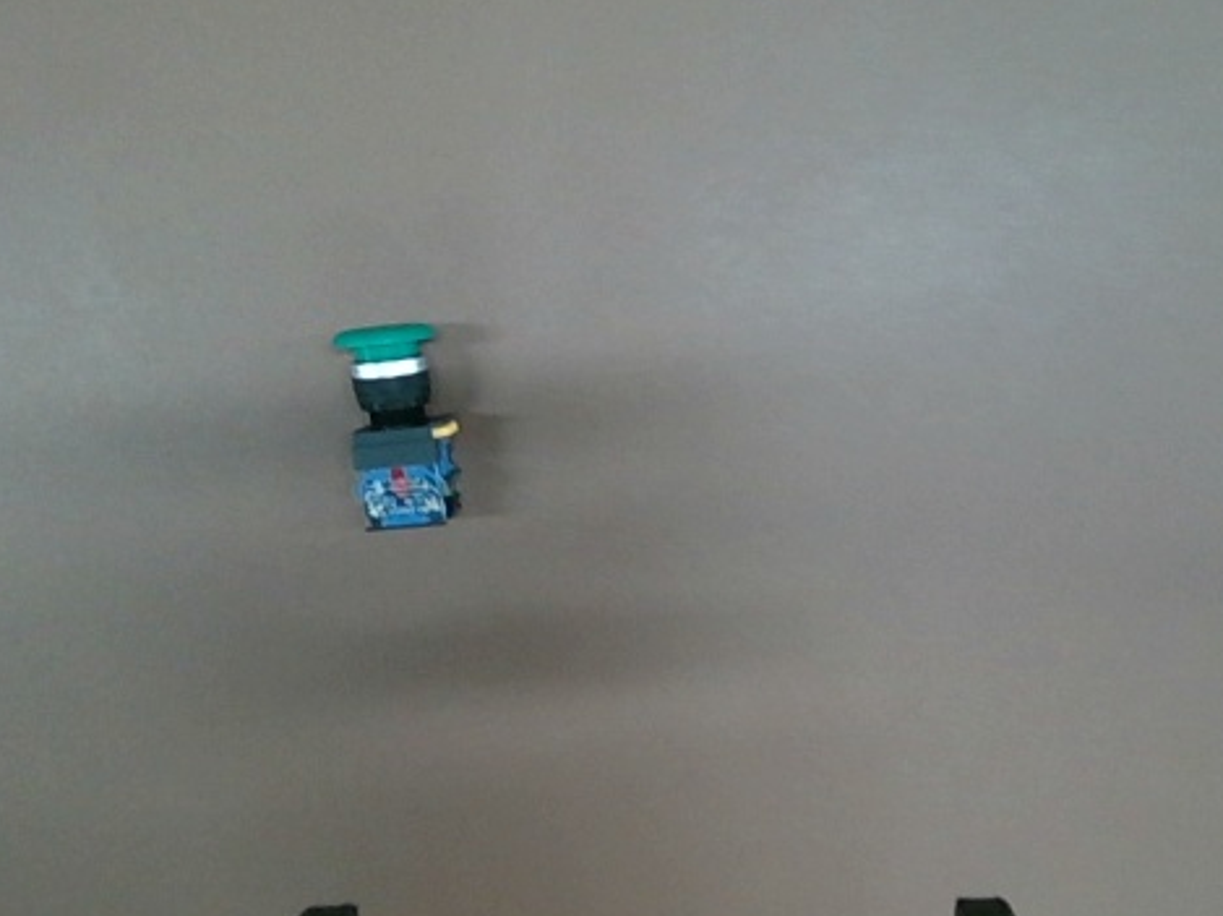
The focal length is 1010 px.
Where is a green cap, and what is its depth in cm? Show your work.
Position in the image: (397, 340)
Opposite edges: (340, 347), (433, 337)
Span in the image = √((433 − 340)² + (347 − 337)²) = 94 px
Real span ≈ 3.4 cm
Depth = focal length × real span / span in the image = 1010 × 3.4 / 94 = 36.5 cm
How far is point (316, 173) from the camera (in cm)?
39.4
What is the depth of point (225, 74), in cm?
38.5
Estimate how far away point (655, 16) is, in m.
0.382
